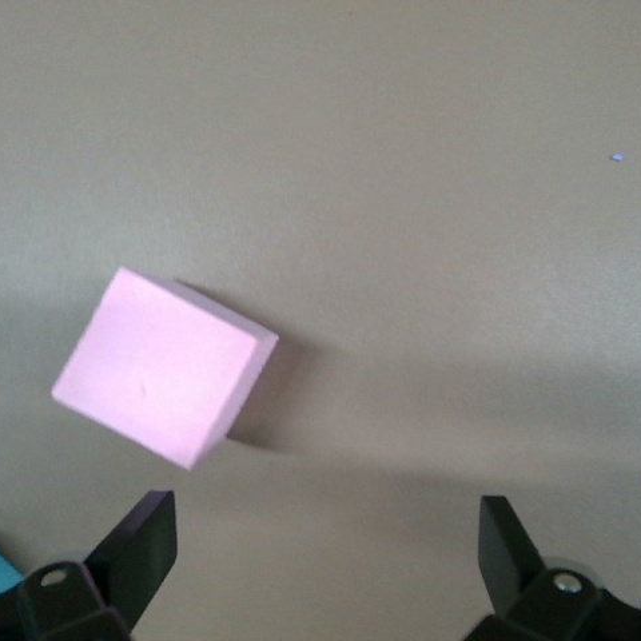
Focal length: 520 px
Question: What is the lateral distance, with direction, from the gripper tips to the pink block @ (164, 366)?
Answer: Something like 6.8 cm left.

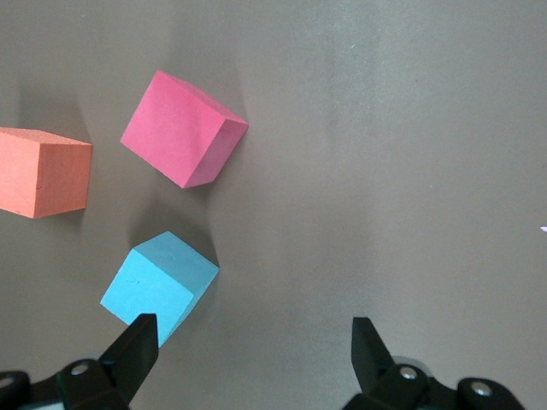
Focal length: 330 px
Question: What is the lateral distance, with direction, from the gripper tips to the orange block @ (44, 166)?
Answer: Something like 17.5 cm left.

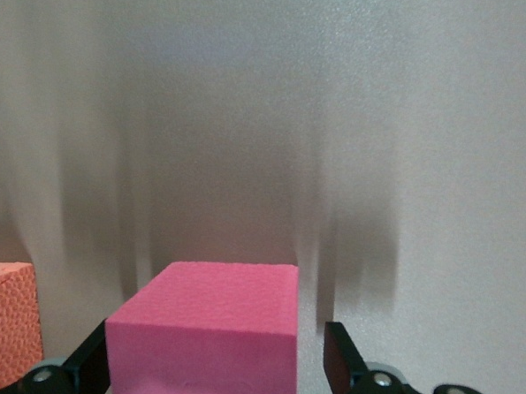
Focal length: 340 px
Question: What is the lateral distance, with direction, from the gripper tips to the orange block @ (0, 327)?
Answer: Something like 10.2 cm left.

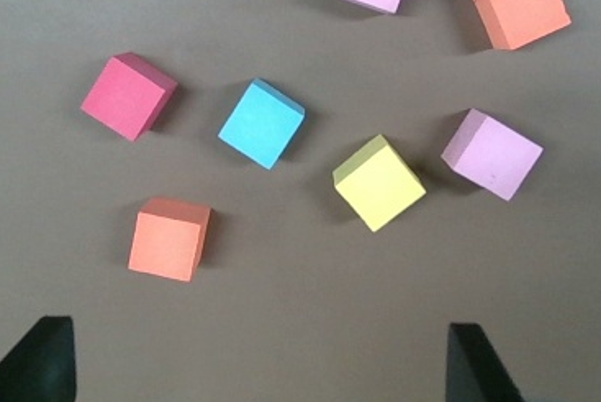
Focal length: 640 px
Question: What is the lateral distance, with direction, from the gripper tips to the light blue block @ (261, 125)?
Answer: Something like 2.8 cm left.

